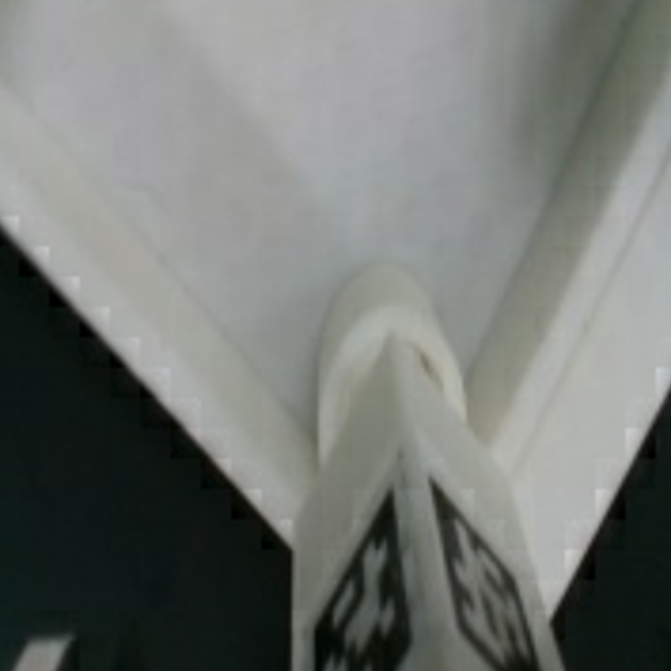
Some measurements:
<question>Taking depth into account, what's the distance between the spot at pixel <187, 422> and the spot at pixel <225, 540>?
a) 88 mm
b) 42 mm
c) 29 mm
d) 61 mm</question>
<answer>b</answer>
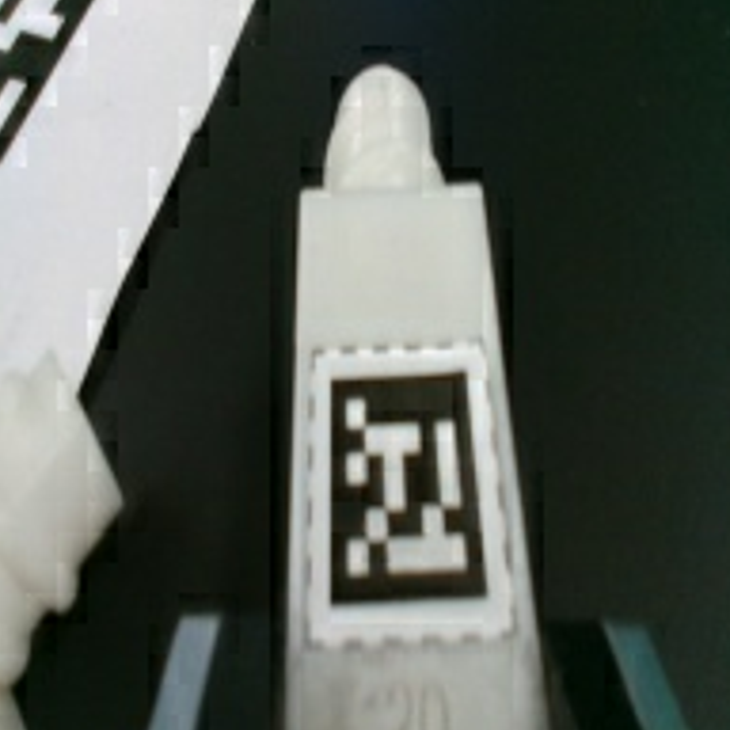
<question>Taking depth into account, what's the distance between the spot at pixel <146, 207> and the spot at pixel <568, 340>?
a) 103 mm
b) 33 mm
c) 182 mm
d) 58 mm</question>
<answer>a</answer>
